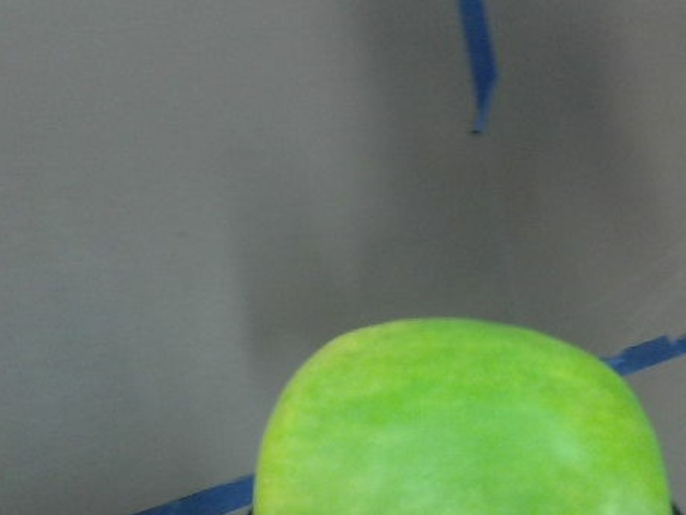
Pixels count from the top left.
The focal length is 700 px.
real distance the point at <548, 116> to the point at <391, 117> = 6.1 centimetres
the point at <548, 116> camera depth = 25.6 centimetres
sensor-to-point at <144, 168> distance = 23.4 centimetres
